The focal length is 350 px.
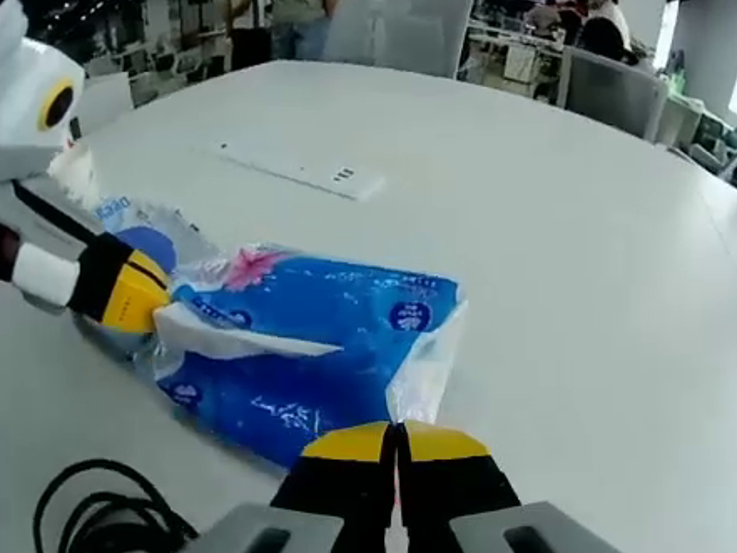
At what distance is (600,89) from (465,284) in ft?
4.655

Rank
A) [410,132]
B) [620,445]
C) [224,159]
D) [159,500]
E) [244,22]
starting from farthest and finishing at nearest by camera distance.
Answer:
[244,22]
[410,132]
[224,159]
[620,445]
[159,500]

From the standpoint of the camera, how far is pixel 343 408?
0.439 ft

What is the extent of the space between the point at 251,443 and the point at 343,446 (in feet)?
0.246

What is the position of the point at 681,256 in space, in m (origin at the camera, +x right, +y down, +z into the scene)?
(0.359, -0.020, 0.290)

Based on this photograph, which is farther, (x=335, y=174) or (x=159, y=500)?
(x=335, y=174)

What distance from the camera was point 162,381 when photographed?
6.17 inches

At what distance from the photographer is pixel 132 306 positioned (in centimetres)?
16.0

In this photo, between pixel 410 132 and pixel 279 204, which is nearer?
pixel 279 204

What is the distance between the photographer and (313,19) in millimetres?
1767

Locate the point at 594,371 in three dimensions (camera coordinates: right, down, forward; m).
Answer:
(0.150, 0.066, 0.197)

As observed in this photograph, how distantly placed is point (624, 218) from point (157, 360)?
466 millimetres

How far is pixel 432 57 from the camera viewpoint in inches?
35.97

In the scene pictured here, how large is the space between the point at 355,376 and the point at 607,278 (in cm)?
25.5

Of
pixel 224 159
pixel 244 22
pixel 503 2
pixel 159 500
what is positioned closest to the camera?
pixel 159 500

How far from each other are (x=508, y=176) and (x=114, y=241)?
1.312 ft

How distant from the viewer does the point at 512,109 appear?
61.9 centimetres

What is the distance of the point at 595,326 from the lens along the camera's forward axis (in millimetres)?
224

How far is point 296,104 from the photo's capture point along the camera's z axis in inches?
22.97

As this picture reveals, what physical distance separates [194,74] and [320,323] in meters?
4.964

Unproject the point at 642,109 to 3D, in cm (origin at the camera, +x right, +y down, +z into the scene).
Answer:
(112.4, -68.8, 101.2)

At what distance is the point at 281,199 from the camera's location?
0.338m
